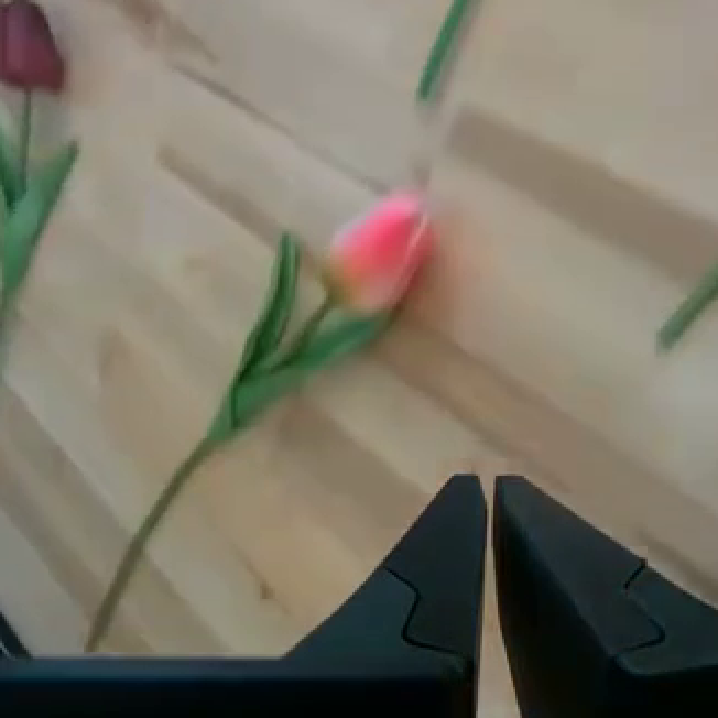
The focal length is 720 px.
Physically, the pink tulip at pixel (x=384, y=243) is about 4.3 cm in length.
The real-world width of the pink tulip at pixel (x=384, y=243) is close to 2.8 cm.
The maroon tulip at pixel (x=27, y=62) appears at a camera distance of 37.2 cm.
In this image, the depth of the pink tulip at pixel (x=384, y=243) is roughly 23.8 cm.
